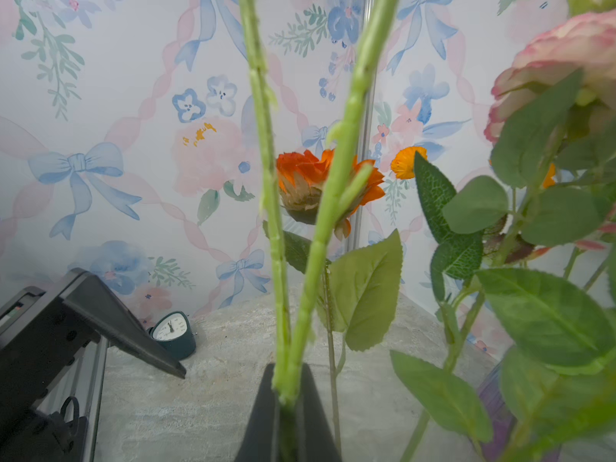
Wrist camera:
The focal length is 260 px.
Q1. Compare the surface at x=2, y=398 with the surface at x=22, y=261: which one is closer to the camera? Format: JSON
A1. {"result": "surface at x=2, y=398"}

Q2. How far is the surface at x=76, y=259 away from the small clock at pixel x=173, y=329 in mm? A rough figure will do. Format: JSON
A2. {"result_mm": 242}

Q3. How far does the camera sit from the surface at x=76, y=259 in mm? A rough figure will do. Format: JSON
A3. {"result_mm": 499}

Q4. Tell me the distance from the viewpoint to the small clock at pixel x=173, y=329. [mm] A rough figure will do. Format: JSON
A4. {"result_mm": 521}

Q5. What is the depth value of the surface at x=82, y=223 in mm? A rough figure will do. Format: JSON
A5. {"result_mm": 482}

Q6. How far away from the viewer does the surface at x=12, y=261 sit in mm? A rough figure will do. Format: JSON
A6. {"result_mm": 447}

